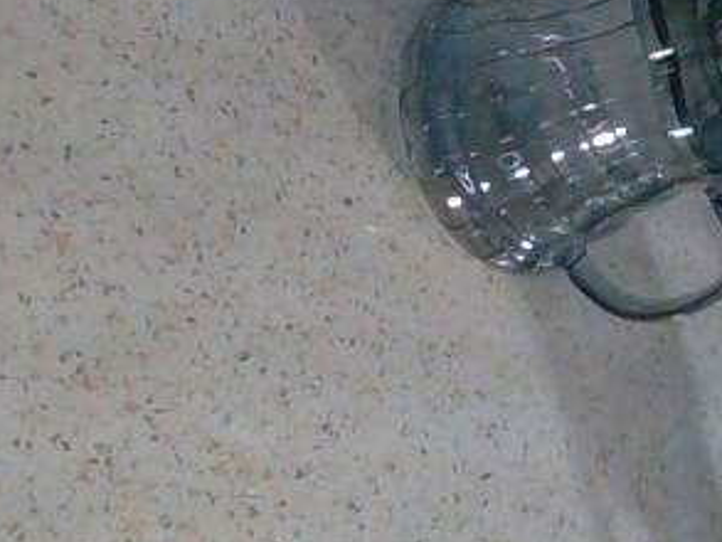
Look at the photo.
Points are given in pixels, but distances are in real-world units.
The spot at pixel (309, 301) and the spot at pixel (119, 383) are seven centimetres apart.
A string stretched from the spot at pixel (560, 503) to the spot at pixel (402, 80) would measure seventeen centimetres.
The camera is separated from the spot at pixel (646, 181) by thirty centimetres.
In the comparison between the spot at pixel (708, 124) and the spot at pixel (560, 503), the closer to the camera is the spot at pixel (708, 124).
The camera's distance to the spot at pixel (309, 301) comes out to thirty centimetres.
The real-world distance between the spot at pixel (526, 200) and the spot at pixel (646, 181) is approximately four centimetres.
Looking through the camera, the spot at pixel (526, 200) is about thirty-two centimetres away.
Comparing the spot at pixel (119, 383) with the spot at pixel (402, 80), the nearer to the camera is the spot at pixel (119, 383).
